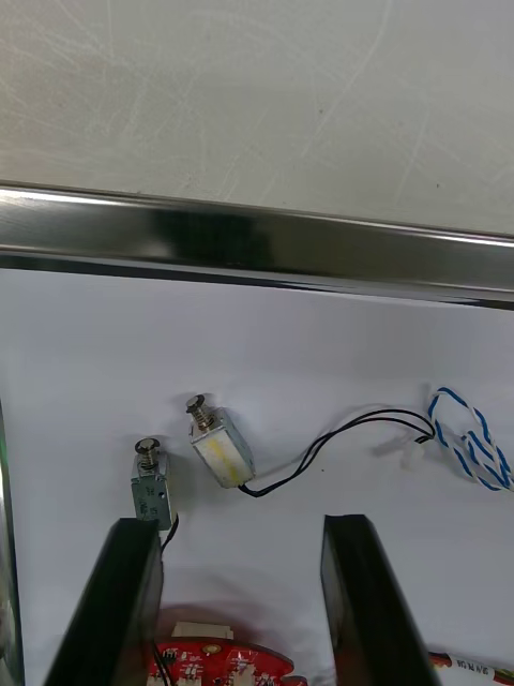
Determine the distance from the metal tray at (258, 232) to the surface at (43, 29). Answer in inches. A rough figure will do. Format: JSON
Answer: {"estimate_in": 3}
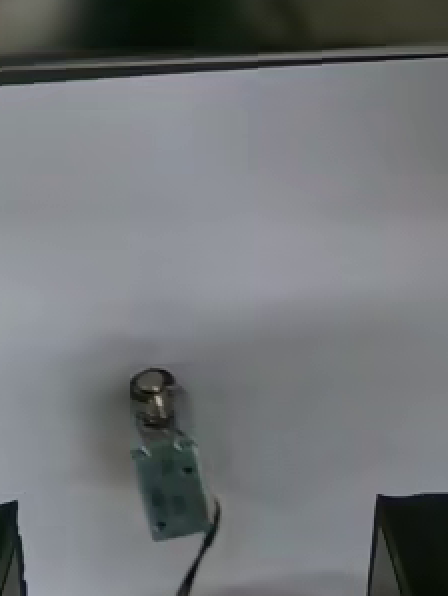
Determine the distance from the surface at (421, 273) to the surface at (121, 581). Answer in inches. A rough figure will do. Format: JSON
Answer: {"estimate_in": 3}
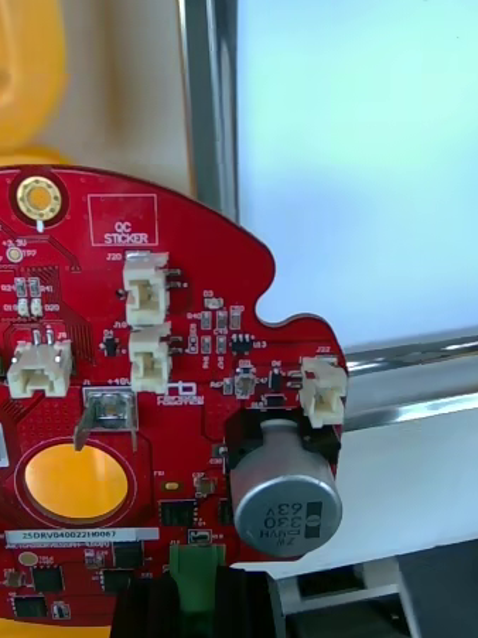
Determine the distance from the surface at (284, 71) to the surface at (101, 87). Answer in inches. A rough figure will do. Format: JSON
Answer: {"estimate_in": 3}
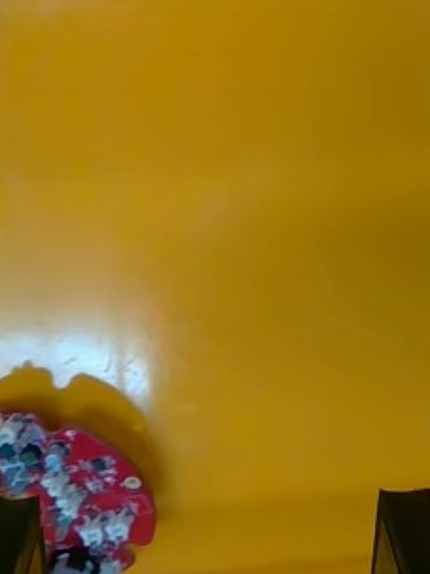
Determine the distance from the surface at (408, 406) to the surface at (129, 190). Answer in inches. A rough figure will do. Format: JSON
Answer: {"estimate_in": 5}
